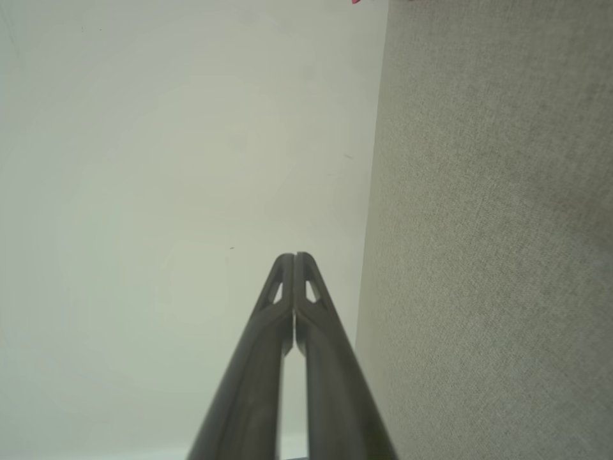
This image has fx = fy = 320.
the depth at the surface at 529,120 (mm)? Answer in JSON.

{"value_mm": 156}

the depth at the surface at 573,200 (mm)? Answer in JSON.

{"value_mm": 132}

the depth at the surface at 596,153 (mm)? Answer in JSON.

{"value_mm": 122}

